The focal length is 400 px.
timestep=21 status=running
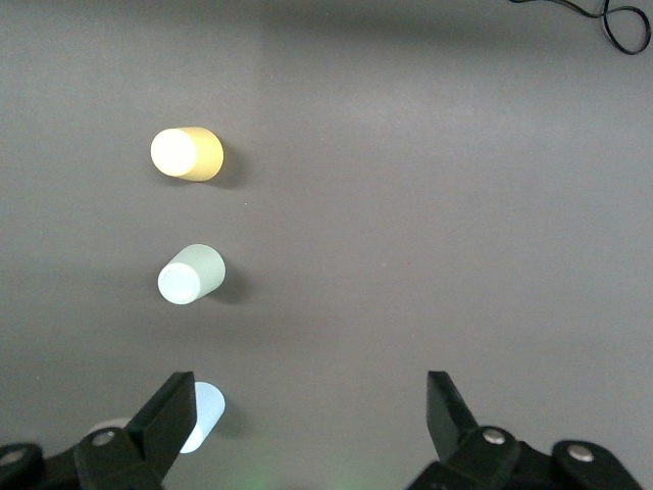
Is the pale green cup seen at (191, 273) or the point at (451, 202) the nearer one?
the pale green cup seen at (191, 273)
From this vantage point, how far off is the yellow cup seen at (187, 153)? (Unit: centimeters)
approx. 47.4 centimeters
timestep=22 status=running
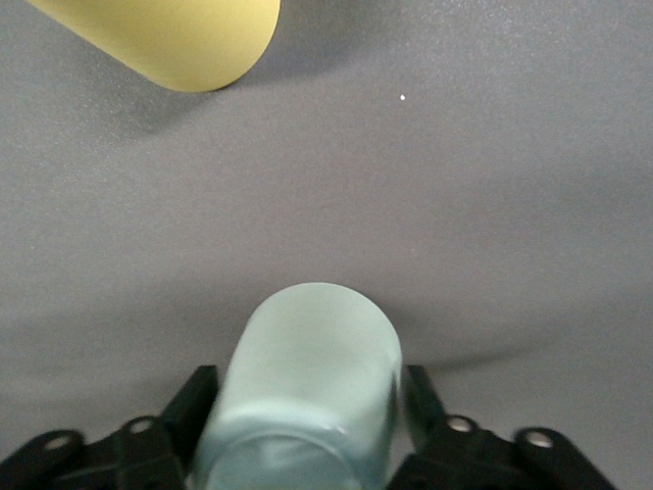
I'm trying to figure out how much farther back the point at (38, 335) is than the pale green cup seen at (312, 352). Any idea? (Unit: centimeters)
approx. 6.9 centimeters
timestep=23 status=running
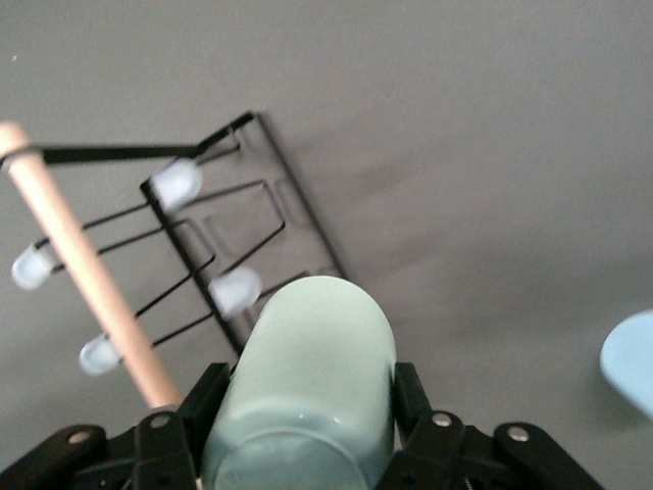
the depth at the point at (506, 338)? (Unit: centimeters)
approx. 34.0 centimeters
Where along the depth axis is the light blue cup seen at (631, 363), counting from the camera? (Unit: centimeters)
approx. 32.1 centimeters
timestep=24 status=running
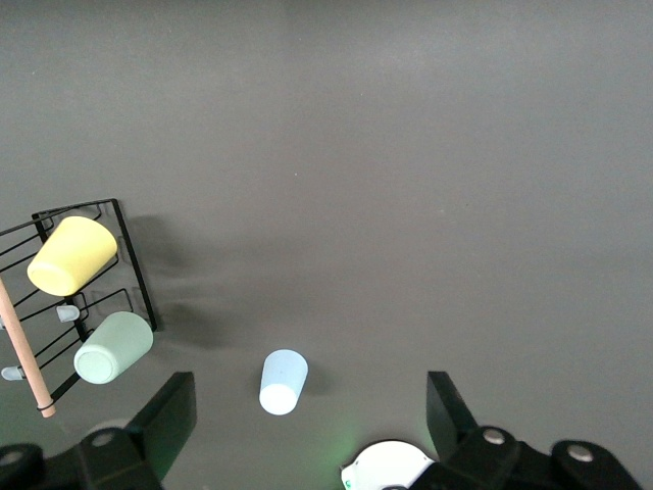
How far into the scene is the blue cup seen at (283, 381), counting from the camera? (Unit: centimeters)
approx. 59.6 centimeters
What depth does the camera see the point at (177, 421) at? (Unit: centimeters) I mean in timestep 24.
approx. 13.5 centimeters
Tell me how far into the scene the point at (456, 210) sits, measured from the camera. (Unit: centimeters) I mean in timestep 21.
approx. 57.5 centimeters
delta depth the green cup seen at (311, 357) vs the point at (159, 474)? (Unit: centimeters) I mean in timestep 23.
approx. 4.1 centimeters
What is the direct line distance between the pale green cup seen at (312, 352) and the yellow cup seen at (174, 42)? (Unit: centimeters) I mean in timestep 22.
approx. 11.1 centimeters
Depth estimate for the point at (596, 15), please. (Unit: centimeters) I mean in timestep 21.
approx. 52.3 centimeters
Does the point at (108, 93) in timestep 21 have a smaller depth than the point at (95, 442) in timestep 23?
no
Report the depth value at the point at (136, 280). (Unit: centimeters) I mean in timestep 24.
approx. 63.7 centimeters
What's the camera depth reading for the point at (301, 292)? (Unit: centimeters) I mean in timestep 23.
approx. 17.4 centimeters
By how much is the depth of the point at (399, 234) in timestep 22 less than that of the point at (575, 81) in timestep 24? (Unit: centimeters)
35.1 centimeters
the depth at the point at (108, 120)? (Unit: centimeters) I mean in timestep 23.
approx. 35.9 centimeters
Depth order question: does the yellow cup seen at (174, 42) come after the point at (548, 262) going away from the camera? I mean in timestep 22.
no
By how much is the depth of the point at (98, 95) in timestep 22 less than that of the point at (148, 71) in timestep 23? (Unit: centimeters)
16.9 centimeters
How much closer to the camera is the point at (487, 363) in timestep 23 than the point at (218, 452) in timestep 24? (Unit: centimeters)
39.8 centimeters
